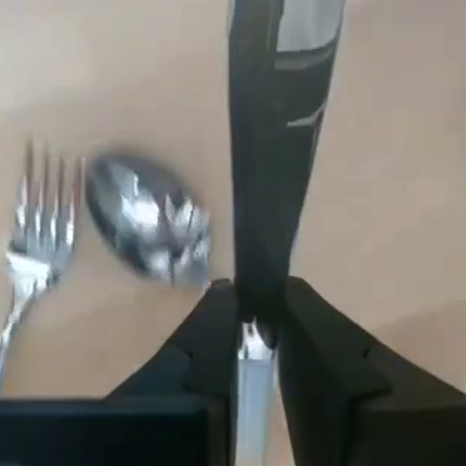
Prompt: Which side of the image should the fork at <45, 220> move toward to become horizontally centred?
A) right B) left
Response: A

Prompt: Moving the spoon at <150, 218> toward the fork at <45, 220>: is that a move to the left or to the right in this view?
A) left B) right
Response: A

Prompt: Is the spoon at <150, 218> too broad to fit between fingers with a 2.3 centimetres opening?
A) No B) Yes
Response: B

